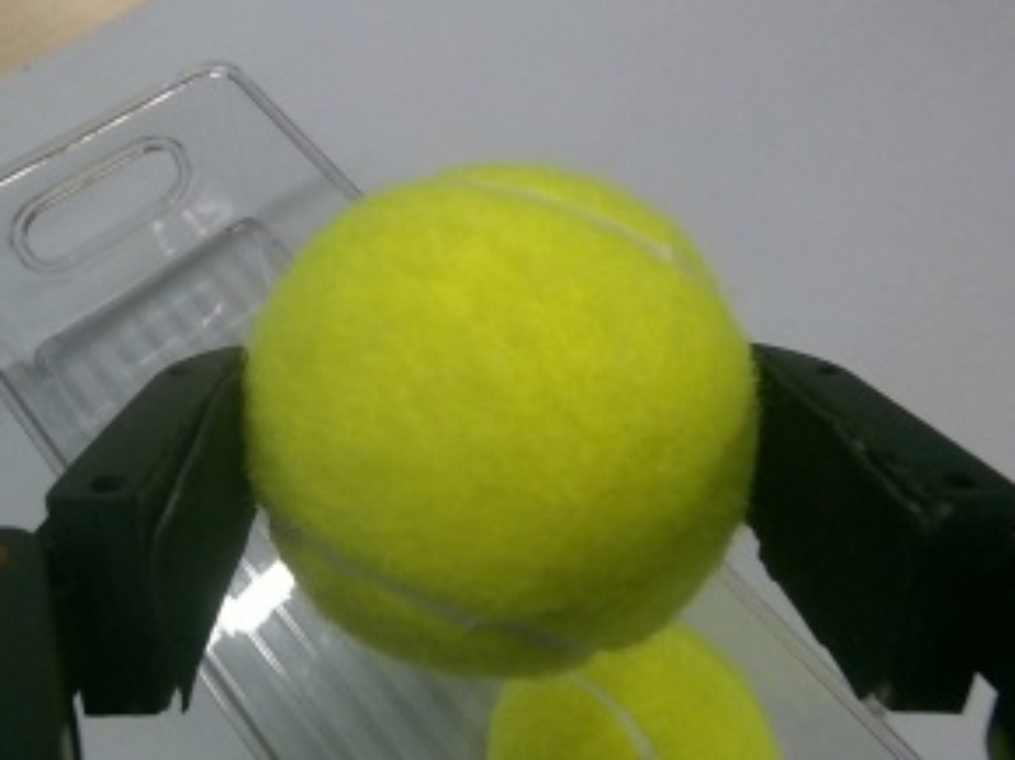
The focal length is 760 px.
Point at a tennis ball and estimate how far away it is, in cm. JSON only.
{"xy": [498, 380], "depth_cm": 6.7}
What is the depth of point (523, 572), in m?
0.067
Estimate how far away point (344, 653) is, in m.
0.223
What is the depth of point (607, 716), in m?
0.161
